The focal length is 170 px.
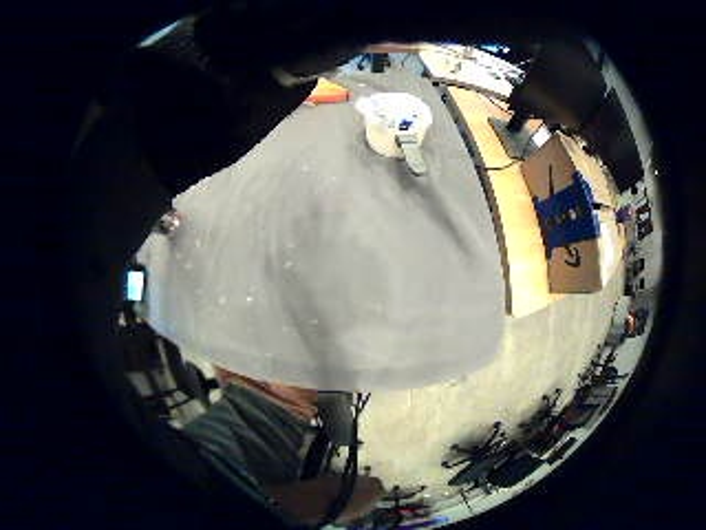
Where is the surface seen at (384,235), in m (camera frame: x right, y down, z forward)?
(0.049, -0.011, 0.290)

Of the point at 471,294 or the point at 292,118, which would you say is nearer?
the point at 471,294

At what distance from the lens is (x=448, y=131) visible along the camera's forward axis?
34.3 cm

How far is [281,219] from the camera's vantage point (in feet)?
1.012

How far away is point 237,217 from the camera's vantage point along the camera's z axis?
317mm

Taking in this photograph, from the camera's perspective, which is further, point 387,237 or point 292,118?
point 292,118

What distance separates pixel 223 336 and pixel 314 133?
0.492 meters

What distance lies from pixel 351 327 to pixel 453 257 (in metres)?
0.212

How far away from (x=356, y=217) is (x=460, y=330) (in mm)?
271

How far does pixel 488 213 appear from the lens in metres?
0.294

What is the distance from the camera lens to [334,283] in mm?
278

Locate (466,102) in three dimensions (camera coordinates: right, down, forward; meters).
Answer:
(0.393, -0.497, 0.423)

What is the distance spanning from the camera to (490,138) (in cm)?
38.4

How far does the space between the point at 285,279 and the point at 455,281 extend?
29.7 cm

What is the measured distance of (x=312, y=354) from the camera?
0.253 metres

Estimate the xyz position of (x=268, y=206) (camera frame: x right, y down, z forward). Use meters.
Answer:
(-0.178, -0.071, 0.317)

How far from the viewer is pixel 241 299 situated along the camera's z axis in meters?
0.281

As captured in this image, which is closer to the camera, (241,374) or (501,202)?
(241,374)

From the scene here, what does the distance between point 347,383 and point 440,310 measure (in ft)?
0.663

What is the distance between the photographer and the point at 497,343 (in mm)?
231

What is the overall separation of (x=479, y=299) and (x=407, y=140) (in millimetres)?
305
